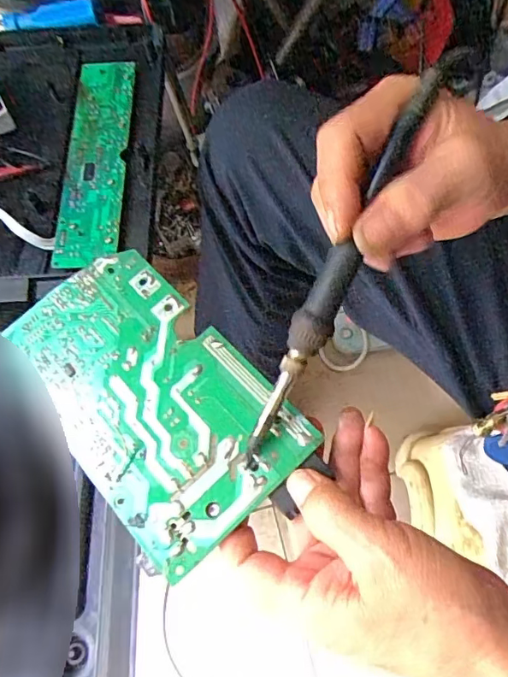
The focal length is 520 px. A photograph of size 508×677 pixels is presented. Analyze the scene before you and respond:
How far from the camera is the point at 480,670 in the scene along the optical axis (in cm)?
19.7

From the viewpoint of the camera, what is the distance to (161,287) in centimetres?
32.4

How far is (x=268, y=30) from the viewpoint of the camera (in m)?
0.750

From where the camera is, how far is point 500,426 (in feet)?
1.390

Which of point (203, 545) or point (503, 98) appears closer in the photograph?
point (203, 545)

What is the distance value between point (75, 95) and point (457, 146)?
1.194ft

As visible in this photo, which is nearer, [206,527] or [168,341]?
[206,527]

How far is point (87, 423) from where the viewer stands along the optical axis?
0.297 m

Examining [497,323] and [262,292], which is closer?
[497,323]

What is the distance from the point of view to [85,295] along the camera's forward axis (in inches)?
13.03

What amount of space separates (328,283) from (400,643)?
16.0 centimetres

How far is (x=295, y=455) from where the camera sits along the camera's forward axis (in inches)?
10.37

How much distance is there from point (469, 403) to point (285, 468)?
0.240 m

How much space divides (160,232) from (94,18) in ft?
1.325

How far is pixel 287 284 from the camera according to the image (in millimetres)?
516

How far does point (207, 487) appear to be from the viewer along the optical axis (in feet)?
0.873

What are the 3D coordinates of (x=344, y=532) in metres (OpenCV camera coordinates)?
(0.039, 0.085, 0.220)

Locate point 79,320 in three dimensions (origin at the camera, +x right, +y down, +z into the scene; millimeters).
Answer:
(-107, -11, 323)

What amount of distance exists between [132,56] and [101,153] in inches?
5.23

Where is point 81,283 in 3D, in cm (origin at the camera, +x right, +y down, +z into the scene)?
(-10.9, -3.4, 33.5)

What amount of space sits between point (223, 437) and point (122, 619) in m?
0.105

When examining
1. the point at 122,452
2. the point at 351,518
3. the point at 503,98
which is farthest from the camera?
the point at 503,98

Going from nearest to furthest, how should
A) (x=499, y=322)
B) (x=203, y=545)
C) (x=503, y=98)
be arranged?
1. (x=203, y=545)
2. (x=499, y=322)
3. (x=503, y=98)
